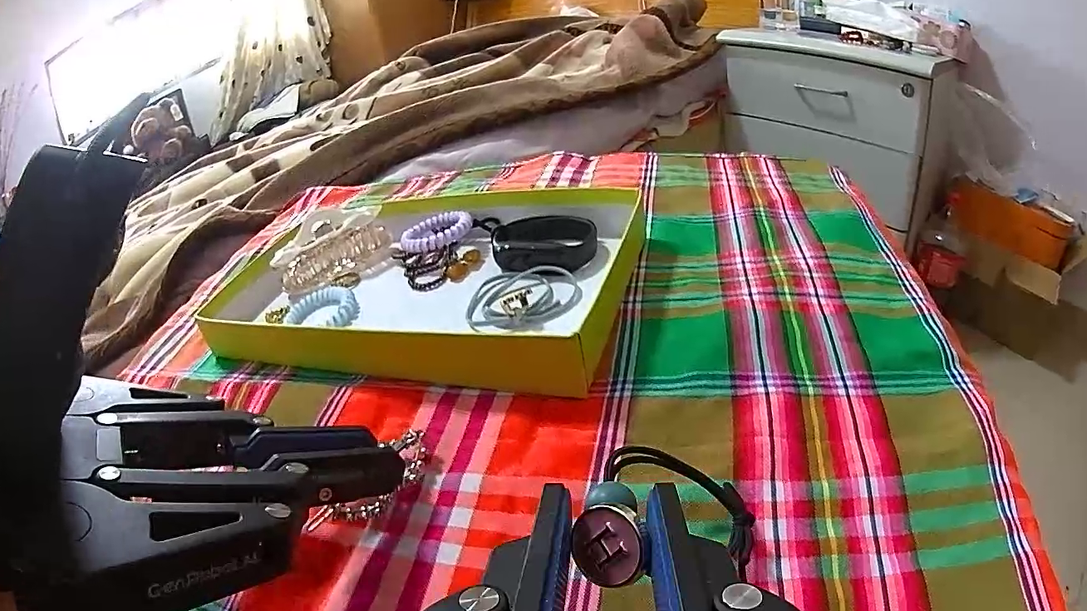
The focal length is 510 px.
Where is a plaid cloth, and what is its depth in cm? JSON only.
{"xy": [780, 348], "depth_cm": 22.8}
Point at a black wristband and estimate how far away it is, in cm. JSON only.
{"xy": [531, 250], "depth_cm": 28.5}
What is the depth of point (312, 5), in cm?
175.0
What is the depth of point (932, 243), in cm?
85.5
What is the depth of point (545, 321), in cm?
25.9
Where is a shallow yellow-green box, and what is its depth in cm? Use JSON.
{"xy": [406, 333], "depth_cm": 21.1}
